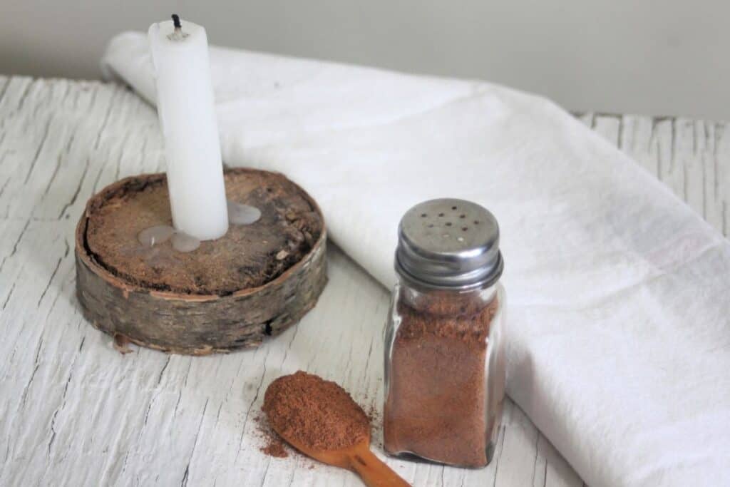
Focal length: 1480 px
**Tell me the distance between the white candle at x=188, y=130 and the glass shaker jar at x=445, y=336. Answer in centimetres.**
About 13.9 centimetres

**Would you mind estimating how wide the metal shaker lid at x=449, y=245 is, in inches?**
About 1.5 inches

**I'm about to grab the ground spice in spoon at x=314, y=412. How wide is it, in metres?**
About 0.027 metres

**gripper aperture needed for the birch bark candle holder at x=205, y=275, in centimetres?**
About 10.2 centimetres

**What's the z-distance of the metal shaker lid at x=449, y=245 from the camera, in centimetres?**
About 53.2 centimetres

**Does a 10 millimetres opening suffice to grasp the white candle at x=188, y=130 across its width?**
No

